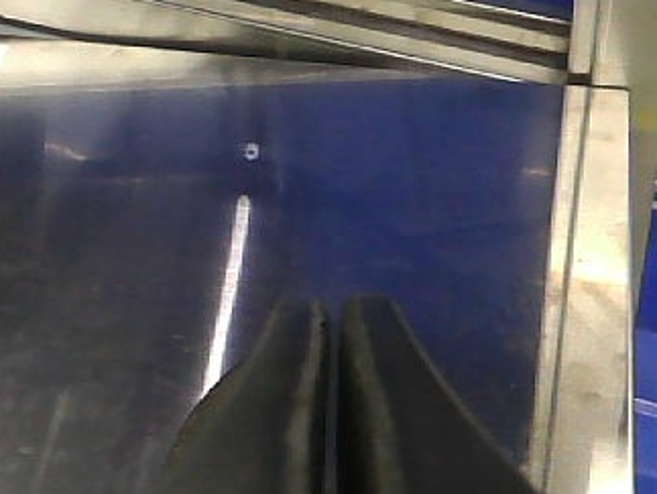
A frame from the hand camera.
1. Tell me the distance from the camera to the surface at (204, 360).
around 44.9 cm
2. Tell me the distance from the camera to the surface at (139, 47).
around 70.0 cm
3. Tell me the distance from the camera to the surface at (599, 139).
around 58.9 cm
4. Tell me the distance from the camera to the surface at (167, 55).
around 69.0 cm
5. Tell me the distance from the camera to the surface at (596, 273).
around 49.3 cm
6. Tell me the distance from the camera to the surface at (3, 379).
around 44.3 cm
